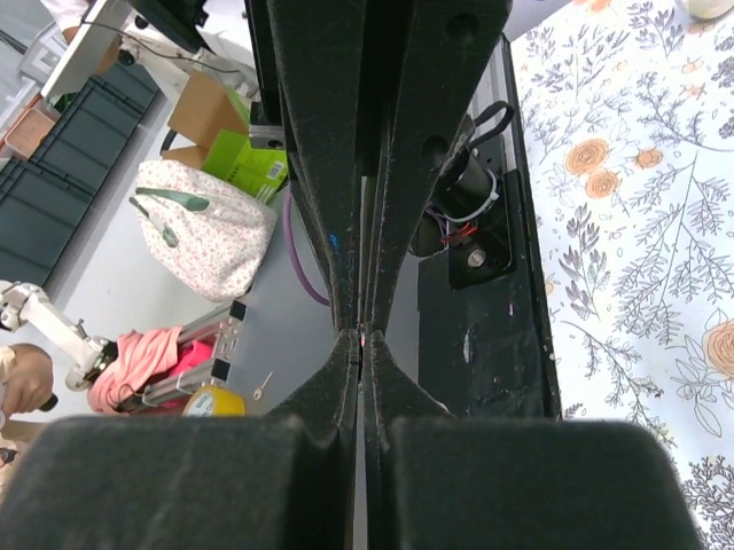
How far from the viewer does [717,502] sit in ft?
0.791

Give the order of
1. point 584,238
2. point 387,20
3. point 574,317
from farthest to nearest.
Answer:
point 584,238
point 574,317
point 387,20

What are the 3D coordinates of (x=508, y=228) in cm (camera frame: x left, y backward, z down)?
(-13.6, -43.5, -5.0)

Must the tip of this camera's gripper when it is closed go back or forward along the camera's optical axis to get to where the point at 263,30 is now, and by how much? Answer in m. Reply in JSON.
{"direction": "back", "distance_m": 0.021}

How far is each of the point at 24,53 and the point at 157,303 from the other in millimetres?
1324

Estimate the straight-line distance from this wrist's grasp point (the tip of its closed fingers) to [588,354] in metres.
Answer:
0.243

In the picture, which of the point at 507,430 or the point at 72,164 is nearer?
the point at 507,430

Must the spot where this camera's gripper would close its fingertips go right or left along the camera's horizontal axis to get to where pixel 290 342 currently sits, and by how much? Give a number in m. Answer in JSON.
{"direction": "left", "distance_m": 0.105}

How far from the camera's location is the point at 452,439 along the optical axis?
34mm

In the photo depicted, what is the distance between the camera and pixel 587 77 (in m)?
0.459

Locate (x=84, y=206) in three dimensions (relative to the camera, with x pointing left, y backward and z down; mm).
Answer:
(1329, -2095, -344)

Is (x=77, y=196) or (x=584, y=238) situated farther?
(x=77, y=196)

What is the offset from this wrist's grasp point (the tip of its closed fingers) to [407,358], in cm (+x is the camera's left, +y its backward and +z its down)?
(-4.2, -30.4, 5.9)

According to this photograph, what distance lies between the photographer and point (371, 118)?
0.425 feet

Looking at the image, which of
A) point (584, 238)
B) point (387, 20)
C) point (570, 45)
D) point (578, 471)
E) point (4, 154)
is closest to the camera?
point (578, 471)

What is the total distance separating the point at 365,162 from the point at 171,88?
1388 mm

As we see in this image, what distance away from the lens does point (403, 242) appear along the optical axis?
140 mm

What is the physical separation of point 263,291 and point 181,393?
0.226 metres

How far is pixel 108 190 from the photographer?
2.184 m

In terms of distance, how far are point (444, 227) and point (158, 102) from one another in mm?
2511

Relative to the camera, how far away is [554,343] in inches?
13.75

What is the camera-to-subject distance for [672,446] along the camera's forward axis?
0.873 feet

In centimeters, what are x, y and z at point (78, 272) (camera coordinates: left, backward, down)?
(130.7, -201.9, -3.6)

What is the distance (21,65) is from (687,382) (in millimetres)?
2748

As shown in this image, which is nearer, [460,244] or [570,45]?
[460,244]

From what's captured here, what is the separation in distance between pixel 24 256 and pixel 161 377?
151.1 cm

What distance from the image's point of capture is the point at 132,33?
3.646 feet
